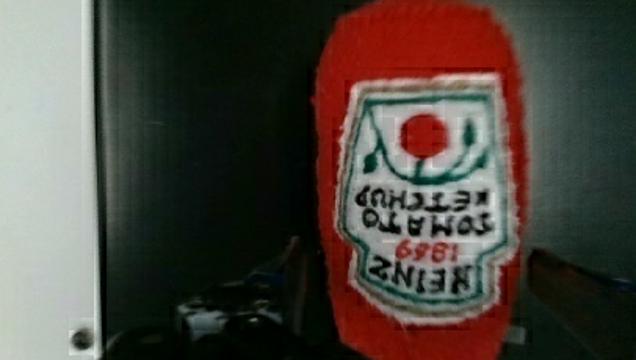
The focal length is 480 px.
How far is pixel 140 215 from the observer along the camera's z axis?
20.7cm

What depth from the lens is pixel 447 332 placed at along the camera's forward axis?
15.8cm

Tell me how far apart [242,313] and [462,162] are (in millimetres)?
85

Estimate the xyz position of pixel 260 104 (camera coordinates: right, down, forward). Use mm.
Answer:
(-24, -32, 202)

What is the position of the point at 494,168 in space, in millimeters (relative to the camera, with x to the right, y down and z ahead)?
(56, -4, 153)

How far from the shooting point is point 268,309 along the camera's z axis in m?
0.109

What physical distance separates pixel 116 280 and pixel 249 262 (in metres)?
0.058

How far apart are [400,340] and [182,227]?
0.102m

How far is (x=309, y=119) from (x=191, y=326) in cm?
11.4

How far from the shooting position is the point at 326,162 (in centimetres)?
16.6

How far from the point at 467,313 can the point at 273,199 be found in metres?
0.090

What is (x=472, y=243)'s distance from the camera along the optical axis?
0.502ft

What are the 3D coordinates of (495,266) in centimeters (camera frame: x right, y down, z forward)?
(5.6, 2.7, 15.3)

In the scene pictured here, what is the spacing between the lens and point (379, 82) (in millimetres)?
156

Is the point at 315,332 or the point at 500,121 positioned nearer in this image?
the point at 500,121

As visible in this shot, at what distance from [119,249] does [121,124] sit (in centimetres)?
5.3

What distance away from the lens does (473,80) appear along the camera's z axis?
0.152 metres

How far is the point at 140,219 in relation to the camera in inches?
8.15

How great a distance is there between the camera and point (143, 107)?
0.204 metres
